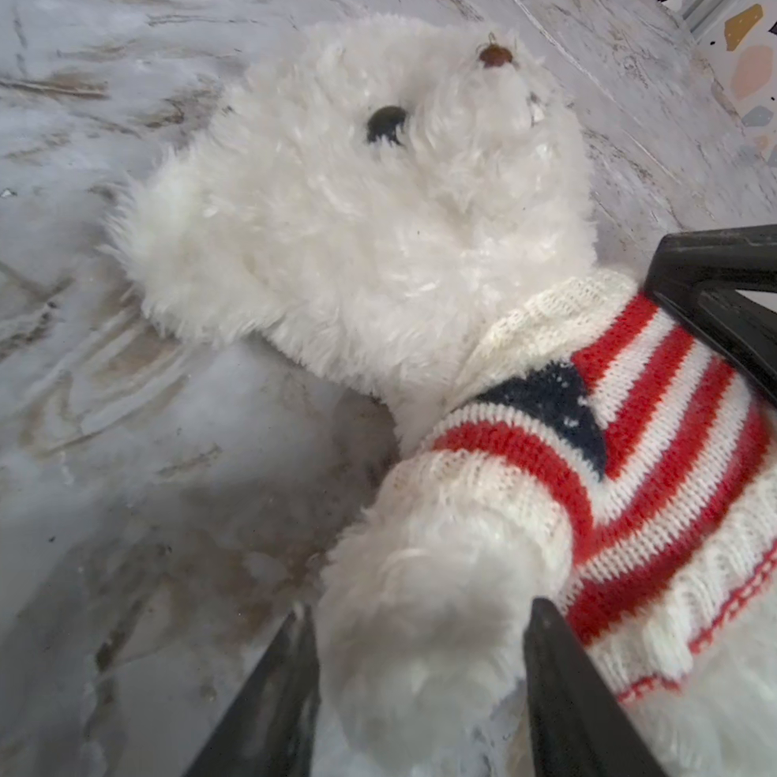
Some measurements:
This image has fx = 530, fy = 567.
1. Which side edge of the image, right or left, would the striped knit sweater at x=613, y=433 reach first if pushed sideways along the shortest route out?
Right
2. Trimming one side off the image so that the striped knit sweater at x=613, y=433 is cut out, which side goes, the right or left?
Right
